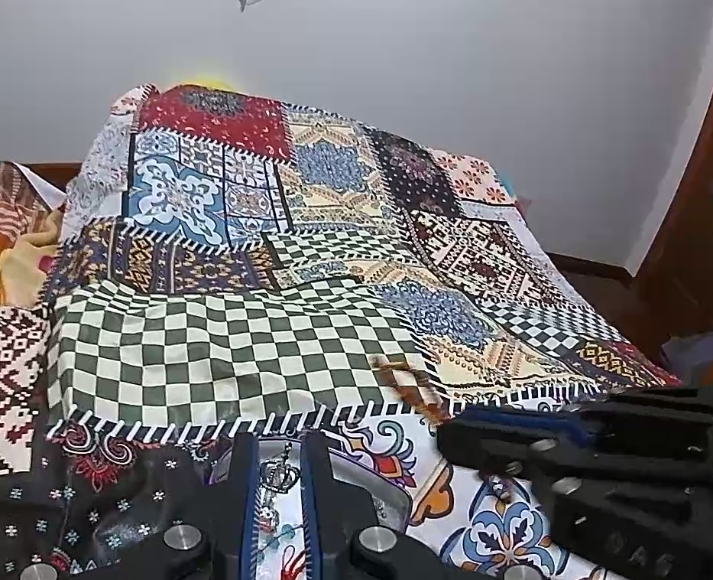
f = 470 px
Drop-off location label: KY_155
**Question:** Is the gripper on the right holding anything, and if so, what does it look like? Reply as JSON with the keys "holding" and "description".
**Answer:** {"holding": true, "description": "a thin orange-brown beaded or braided strand at the tip of the jaws"}

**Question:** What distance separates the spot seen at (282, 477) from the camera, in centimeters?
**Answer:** 21.6 centimetres

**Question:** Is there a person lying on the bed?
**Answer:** No, nobody is lying on the bed.

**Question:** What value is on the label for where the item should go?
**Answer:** KY_155

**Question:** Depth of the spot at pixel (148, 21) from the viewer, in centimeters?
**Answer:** 113.1 centimetres

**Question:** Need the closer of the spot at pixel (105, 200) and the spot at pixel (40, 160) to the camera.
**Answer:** the spot at pixel (105, 200)

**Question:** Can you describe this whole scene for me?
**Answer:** A bed or similar surface is draped with a patchwork-style cover mixing checks, florals and tile-like motifs, against a plain grey wall. Dark gripper parts reach in from the bottom and right, with a clear-looking container holding small trinkets near the bottom. Some brown wood shows at the right edge.

